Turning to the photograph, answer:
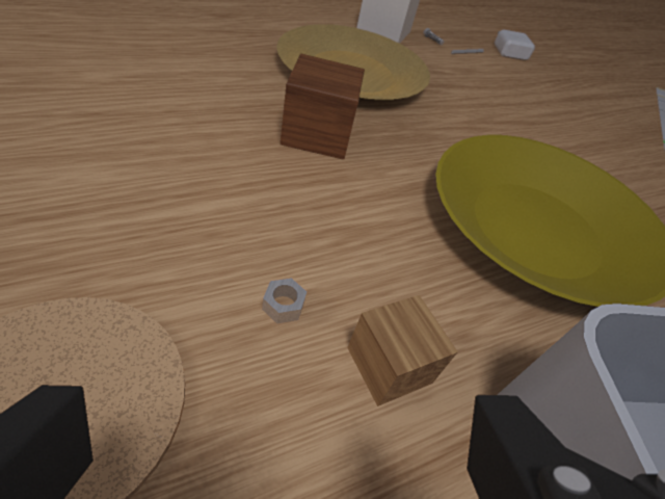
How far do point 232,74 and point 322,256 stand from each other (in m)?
0.210

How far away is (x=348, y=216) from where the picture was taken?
0.892 feet

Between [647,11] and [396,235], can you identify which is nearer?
[396,235]

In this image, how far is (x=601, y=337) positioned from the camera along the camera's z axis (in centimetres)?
16.3

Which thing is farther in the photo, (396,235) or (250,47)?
(250,47)

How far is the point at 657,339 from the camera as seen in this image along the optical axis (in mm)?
166

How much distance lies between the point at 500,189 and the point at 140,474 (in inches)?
11.06

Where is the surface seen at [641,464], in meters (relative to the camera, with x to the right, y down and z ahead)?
(0.083, 0.058, 0.114)

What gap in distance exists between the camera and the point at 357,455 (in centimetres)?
17.6

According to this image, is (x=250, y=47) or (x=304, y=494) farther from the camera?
(x=250, y=47)

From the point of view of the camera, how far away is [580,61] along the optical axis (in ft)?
1.772

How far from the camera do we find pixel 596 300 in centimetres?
23.0

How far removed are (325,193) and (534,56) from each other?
402 millimetres

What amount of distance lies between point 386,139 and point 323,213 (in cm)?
10.7

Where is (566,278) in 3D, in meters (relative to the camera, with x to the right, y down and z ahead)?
(0.145, 0.018, 0.264)

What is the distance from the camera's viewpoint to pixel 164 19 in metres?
0.412

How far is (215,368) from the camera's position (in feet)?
0.625
